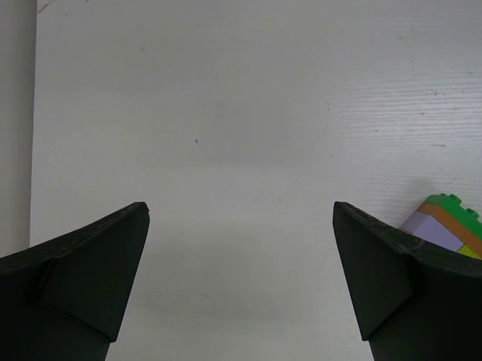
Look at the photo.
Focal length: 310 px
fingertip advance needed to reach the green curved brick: 47 mm
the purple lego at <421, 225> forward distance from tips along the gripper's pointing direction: 35 mm
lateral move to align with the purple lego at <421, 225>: 135 mm right
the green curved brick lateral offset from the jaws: 156 mm right
